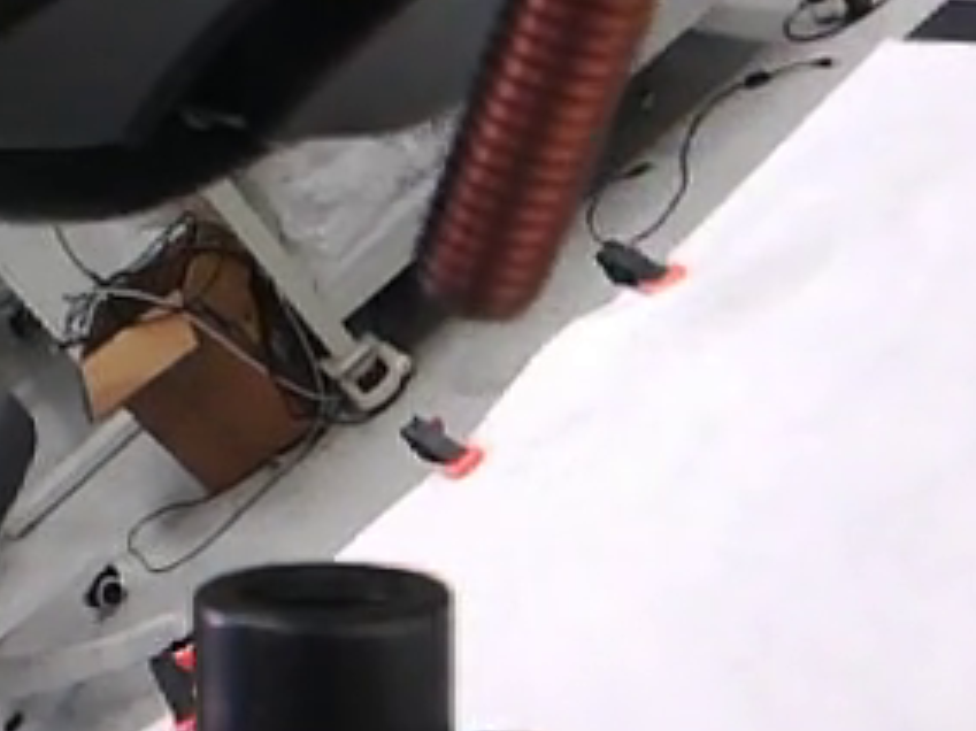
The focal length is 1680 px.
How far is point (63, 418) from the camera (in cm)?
316.8
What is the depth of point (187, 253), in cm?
268.2
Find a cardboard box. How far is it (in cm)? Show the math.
Position in the image: (215, 408)
Edge pixels: (134, 277), (257, 469)
Apparent size = √((257 − 134)² + (469 − 277)²) = 228 px
Physical size ≈ 36.6 cm
Depth = focal length × physical size ÷ apparent size = 1680 × 36.6 ÷ 228 = 269.7 cm
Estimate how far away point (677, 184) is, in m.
2.442
